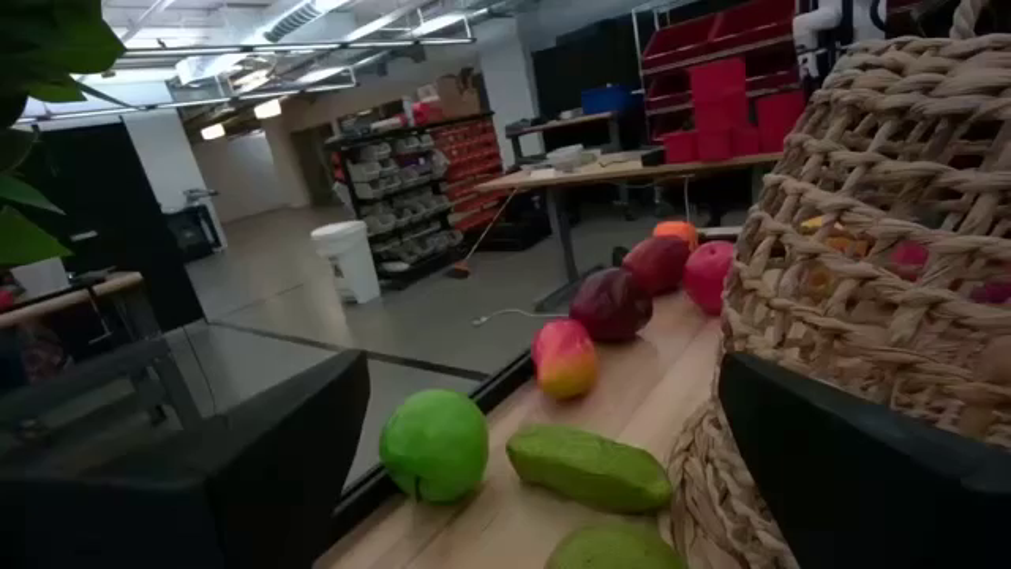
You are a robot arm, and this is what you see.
Is the fruit at (433, 441) too wide for gripper fingers that max out at 120 mm?
a. Yes
b. No
b.
Imagine someone sliding the fruit at (433, 441) over to the basket at (875, 242). Right or left, in the image?
a. left
b. right
b.
For reaching the fruit at (433, 441), does the basket at (875, 242) go up or down in the picture?
a. down
b. up
a.
Versus the basket at (875, 242), is the fruit at (433, 441) closer or farther in camera depth?
a. closer
b. farther
b.
